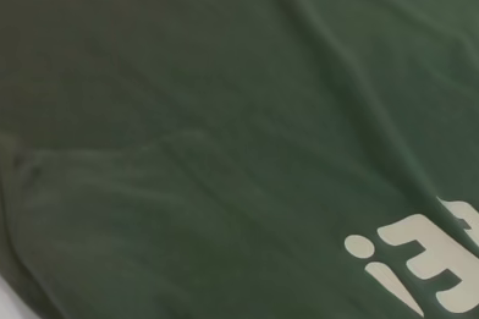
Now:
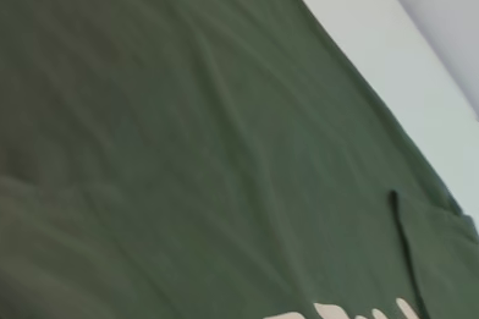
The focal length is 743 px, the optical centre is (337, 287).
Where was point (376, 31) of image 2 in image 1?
out of view
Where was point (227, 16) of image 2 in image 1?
out of view
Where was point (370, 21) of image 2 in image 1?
out of view
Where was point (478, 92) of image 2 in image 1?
out of view
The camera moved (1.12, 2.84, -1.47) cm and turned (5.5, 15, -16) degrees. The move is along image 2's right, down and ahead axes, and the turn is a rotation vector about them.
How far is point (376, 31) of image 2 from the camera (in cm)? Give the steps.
Same point in image 1: out of view, so can't triangulate
Depth by eye: about 83.0 cm
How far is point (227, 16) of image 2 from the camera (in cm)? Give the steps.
Same point in image 1: out of view, so can't triangulate
Depth by eye: about 54.3 cm
